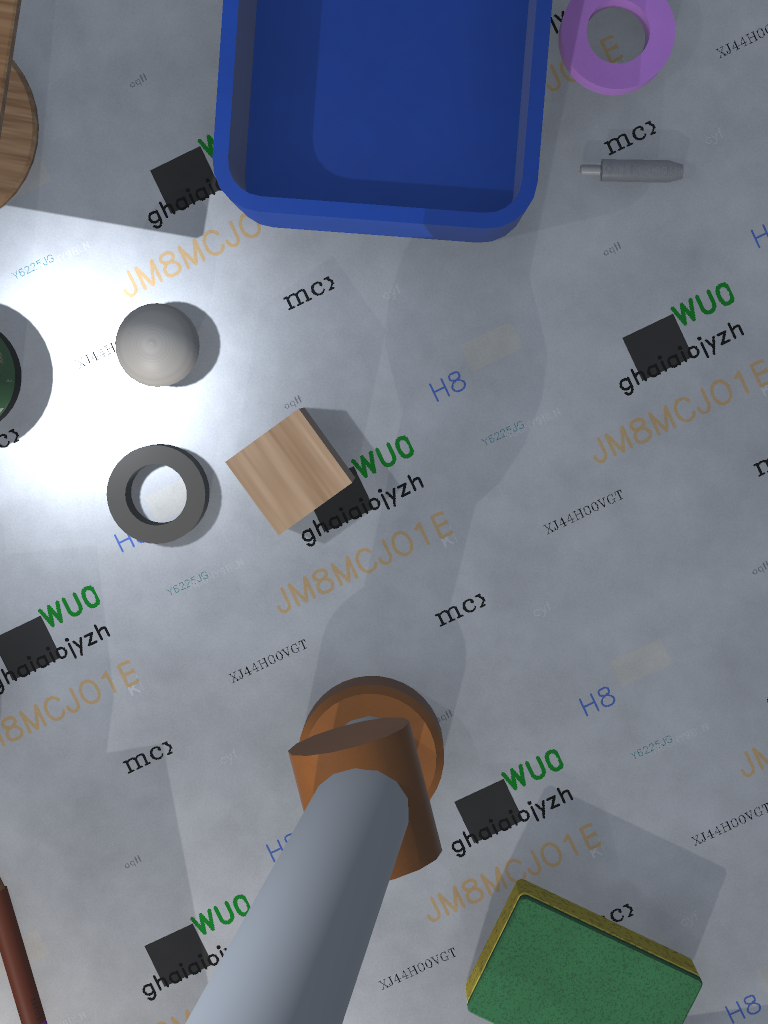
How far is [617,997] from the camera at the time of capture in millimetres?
893

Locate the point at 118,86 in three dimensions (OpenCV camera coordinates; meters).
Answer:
(-0.138, -0.221, 0.898)

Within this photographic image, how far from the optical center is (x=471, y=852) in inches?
36.40

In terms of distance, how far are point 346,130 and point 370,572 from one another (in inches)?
9.08

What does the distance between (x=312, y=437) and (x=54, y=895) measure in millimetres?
290

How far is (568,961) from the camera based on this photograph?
0.892 m

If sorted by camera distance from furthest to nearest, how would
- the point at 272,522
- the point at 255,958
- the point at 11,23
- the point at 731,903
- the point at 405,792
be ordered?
the point at 731,903 > the point at 272,522 > the point at 405,792 > the point at 11,23 > the point at 255,958

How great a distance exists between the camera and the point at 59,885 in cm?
93.0

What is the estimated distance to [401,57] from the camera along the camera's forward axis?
891 mm

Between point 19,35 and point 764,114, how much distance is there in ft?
1.273

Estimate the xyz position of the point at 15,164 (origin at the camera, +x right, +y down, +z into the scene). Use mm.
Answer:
(-191, -180, 894)

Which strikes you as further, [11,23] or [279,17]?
[279,17]

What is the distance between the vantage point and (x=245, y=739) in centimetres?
92.2

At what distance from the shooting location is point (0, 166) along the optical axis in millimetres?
895

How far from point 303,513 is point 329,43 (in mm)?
244

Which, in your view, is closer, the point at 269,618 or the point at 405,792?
the point at 405,792

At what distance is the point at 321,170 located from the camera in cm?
89.6
